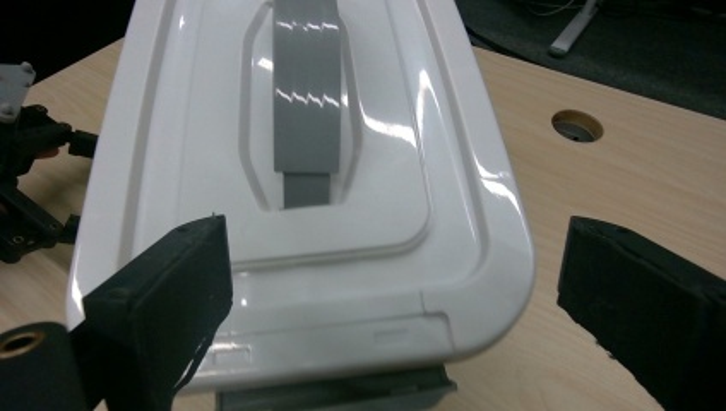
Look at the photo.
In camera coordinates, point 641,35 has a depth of 164.4 centimetres.
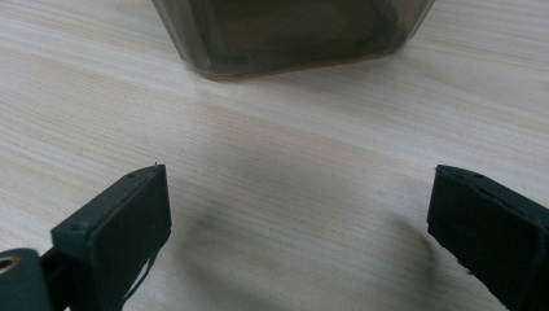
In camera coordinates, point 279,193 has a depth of 11.2 centimetres.
